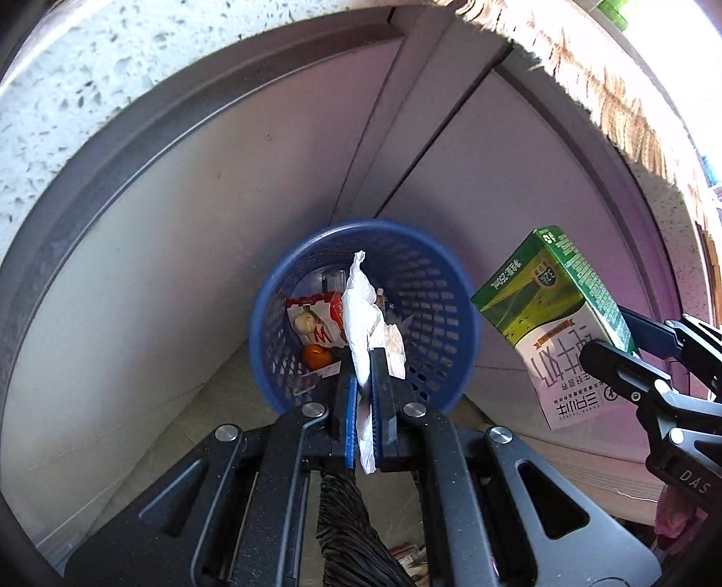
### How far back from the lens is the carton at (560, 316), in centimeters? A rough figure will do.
11 cm

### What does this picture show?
Two black grippers hold a crumpled white tissue or paper and a green and white carton near a blue basket with trash inside.

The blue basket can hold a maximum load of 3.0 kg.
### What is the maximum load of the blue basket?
3.0 kg

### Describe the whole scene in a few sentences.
A black gripper holds a crumpled white tissue or piece of paper above a blue plastic basket with some trash in it. Another black gripper on the right holds a green and white carton. Pale cabinet panels stand behind the basket, beneath a speckled counter edge.

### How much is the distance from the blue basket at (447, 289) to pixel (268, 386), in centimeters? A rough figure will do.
23 cm

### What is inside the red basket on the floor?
The basket is blue; it has some trash in it.

